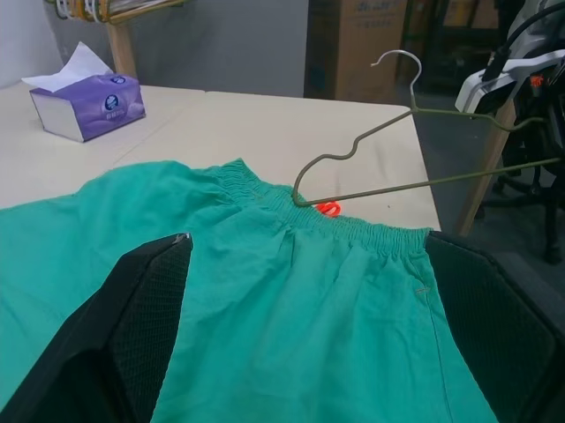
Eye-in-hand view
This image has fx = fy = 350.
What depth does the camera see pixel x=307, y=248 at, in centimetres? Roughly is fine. 27 centimetres
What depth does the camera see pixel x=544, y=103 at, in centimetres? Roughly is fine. 33 centimetres
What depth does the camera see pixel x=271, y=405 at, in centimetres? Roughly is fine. 17 centimetres
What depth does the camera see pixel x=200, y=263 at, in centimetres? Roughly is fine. 26 centimetres
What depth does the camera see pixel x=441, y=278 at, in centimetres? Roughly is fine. 9 centimetres
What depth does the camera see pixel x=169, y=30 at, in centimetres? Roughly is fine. 83 centimetres
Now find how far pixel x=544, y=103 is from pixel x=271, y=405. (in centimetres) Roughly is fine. 37 centimetres
